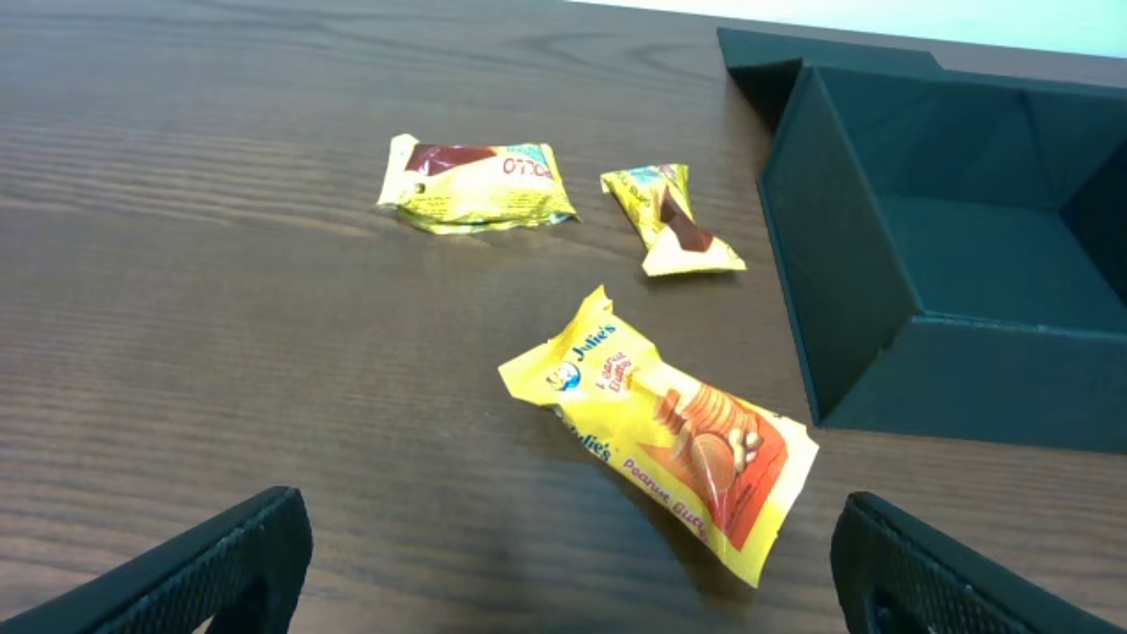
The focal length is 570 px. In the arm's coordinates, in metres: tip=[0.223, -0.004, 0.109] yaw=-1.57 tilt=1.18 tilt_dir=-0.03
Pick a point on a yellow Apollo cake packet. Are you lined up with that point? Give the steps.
Yellow Apollo cake packet: at (460, 187)
Going straight down, the gripper lands: below the picture
Offset right in the picture ≈ -0.049 m
Offset up in the picture ≈ 0.210 m
Picture right, in the arm's axes = (cos(yaw), sin(yaw)) = (cos(-1.57), sin(-1.57)) = (0.001, -1.000)
Picture up, in the arm's axes = (-sin(yaw), cos(yaw)) = (1.000, 0.001)
Move = offset right × picture right + offset up × picture up = -0.049 × (0.001, -1.000) + 0.210 × (1.000, 0.001) = (0.210, 0.049) m
Goal = tip + move = (0.223, -0.004) + (0.210, 0.049) = (0.433, 0.045) m
Distance to move = √(0.210² + 0.049²) = 0.216 m
Lined up (within 0.02 m)? 0.216 ≥ 0.02, so no
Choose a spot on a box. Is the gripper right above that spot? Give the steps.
Box: at (944, 178)
Going straight down, the gripper lands: below the picture
Offset right in the picture ≈ 0.244 m
Offset up in the picture ≈ 0.263 m
Picture right, in the arm's axes = (cos(yaw), sin(yaw)) = (cos(-1.57), sin(-1.57)) = (0.001, -1.000)
Picture up, in the arm's axes = (-sin(yaw), cos(yaw)) = (1.000, 0.001)
Move = offset right × picture right + offset up × picture up = 0.244 × (0.001, -1.000) + 0.263 × (1.000, 0.001) = (0.263, -0.244) m
Goal = tip + move = (0.223, -0.004) + (0.263, -0.244) = (0.486, -0.248) m
Distance to move = √(0.263² + (-0.244)²) = 0.359 m
Lined up (within 0.02 m)? 0.359 ≥ 0.02, so no
